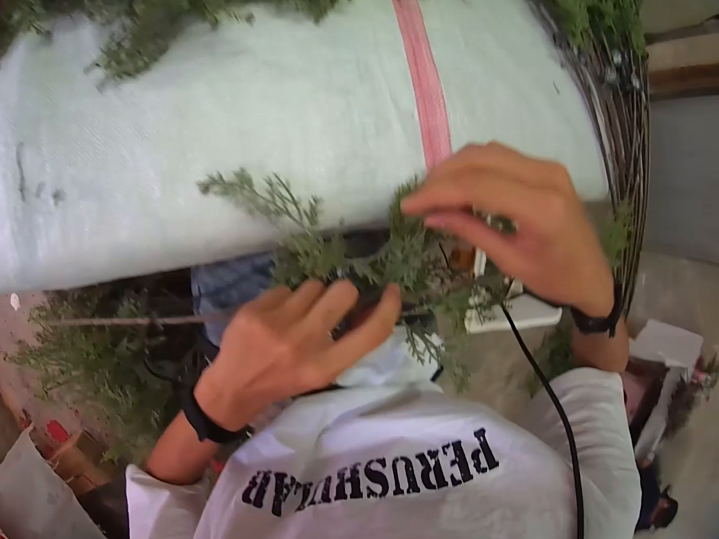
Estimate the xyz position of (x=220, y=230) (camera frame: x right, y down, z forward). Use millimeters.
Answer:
(-104, -29, 225)

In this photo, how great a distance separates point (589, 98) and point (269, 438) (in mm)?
564

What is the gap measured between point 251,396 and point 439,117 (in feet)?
0.90

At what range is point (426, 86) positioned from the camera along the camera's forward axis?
0.797 feet

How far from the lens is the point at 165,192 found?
200mm

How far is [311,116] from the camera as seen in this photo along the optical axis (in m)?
0.22

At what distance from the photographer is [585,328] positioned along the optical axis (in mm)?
215

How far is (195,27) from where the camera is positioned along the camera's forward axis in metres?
0.18

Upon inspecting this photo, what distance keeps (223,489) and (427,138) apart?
367 mm

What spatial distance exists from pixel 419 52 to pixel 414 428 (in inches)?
13.91

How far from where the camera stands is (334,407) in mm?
331

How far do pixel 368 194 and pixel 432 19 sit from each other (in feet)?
0.63

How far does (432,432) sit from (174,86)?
0.38 meters

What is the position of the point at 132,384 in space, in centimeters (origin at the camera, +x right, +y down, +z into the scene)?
(-49.6, 26.9, 55.4)

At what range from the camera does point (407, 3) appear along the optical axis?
22.5 centimetres

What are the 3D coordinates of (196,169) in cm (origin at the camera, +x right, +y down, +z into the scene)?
(-11.6, -7.2, 20.3)

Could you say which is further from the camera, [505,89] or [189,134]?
[505,89]

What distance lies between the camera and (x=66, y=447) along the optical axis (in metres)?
0.72

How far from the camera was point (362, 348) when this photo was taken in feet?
0.67
